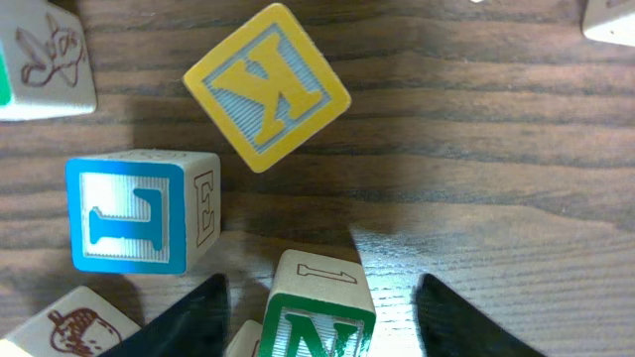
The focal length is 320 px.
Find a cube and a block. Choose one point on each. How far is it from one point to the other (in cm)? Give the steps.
Cube: pixel (318, 323), depth ~ 8.6 cm
Block: pixel (263, 83), depth ~ 7.6 cm
Offset in the image plane ~ 6.3 cm
Depth offset = 8.6 - 7.6 = 1.0 cm
Straight-line distance = sqrt(offset in the image plane**2 + depth offset**2) = sqrt(6.3**2 + 1.0**2) = 6.4 cm
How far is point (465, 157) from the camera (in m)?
0.110
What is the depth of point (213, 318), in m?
0.082
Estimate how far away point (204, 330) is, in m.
0.076
